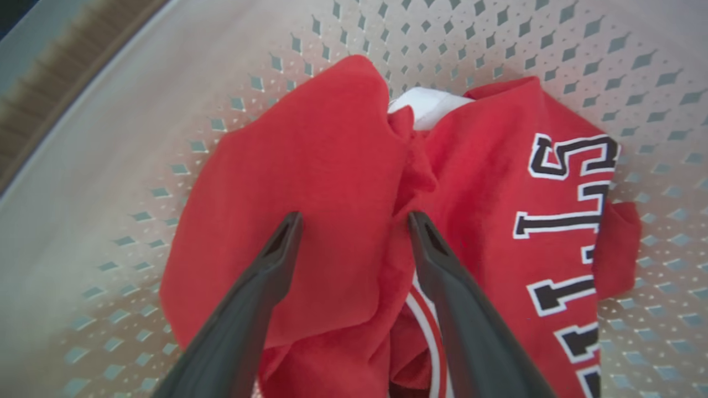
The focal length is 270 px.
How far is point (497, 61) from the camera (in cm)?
15.6
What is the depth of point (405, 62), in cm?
17.2
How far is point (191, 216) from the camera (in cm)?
12.4
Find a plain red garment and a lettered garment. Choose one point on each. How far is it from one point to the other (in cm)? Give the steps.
Plain red garment: pixel (298, 166), depth ≈ 11.6 cm
Lettered garment: pixel (498, 183), depth ≈ 12.3 cm
Offset in the image plane ≈ 9.1 cm
Depth offset = 12.3 - 11.6 = 0.7 cm
Straight-line distance = √(offset in the image plane² + depth offset²) = √(9.1² + 0.7²) = 9.1 cm
